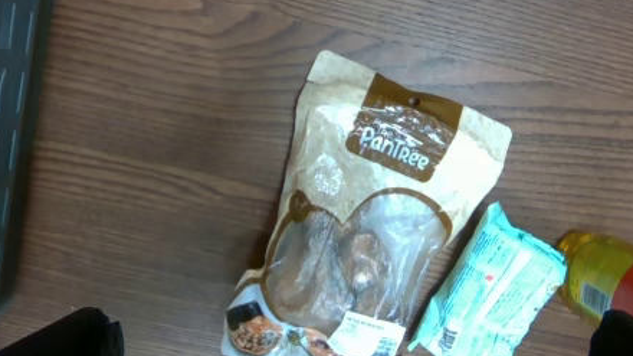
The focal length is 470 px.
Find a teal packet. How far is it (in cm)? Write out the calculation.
Position in the image: (502, 283)
Opposite edges: (451, 275), (529, 323)
Apparent size = √((529 − 451)² + (323 − 275)²) = 92 px
Actual size ≈ 7.0 cm
Distance from the camera = focal length × actual size ÷ apparent size = 470 × 7.0 ÷ 92 = 35.8 cm
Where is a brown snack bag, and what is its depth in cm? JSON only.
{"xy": [397, 153], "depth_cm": 33.7}
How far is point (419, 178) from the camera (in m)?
0.343
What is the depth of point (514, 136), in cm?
35.9
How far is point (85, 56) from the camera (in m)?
0.330
